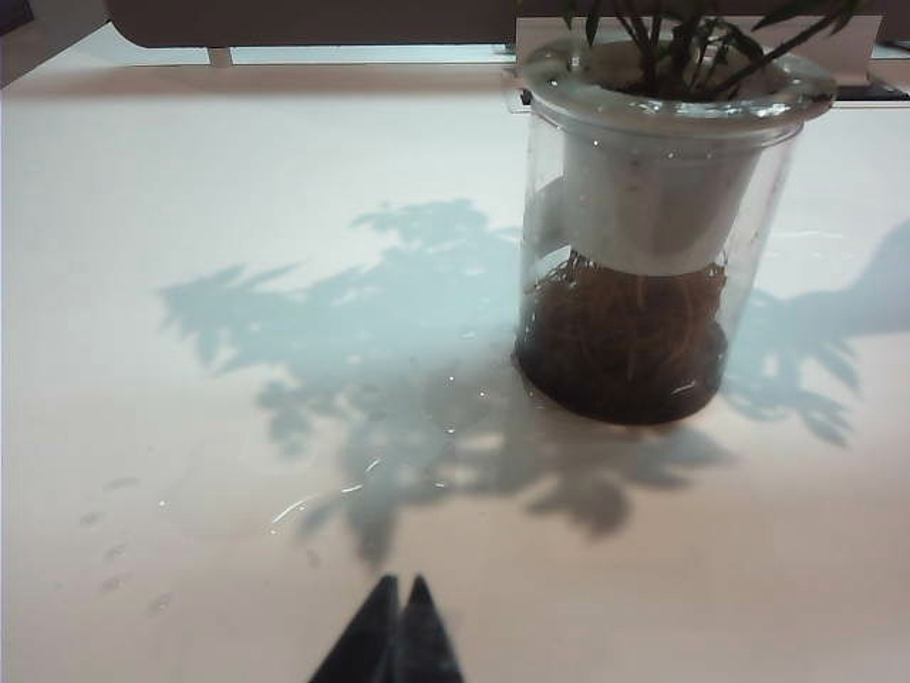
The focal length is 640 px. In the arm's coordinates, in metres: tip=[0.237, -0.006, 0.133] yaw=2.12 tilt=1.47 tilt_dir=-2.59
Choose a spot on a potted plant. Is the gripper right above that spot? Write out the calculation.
Potted plant: pixel (649, 228)
Spot straight below the gripper: below the picture
Offset right in the picture: about 0.072 m
Offset up in the picture: about 0.156 m
Picture right, in the arm's axes = (cos(yaw), sin(yaw)) = (cos(2.12), sin(2.12)) = (-0.522, 0.853)
Picture up, in the arm's axes = (-sin(yaw), cos(yaw)) = (-0.853, -0.522)
Move = offset right * picture right + offset up * picture up = 0.072 * (-0.522, 0.853) + 0.156 * (-0.853, -0.522) = (-0.171, -0.020) m
Target = tip + move = (0.237, -0.006) + (-0.171, -0.020) = (0.066, -0.026) m
Distance to move = sqrt((-0.171)^2 + (-0.020)^2) = 0.172 m
Lined up (within 0.02 m)? 0.172 >= 0.02, so no
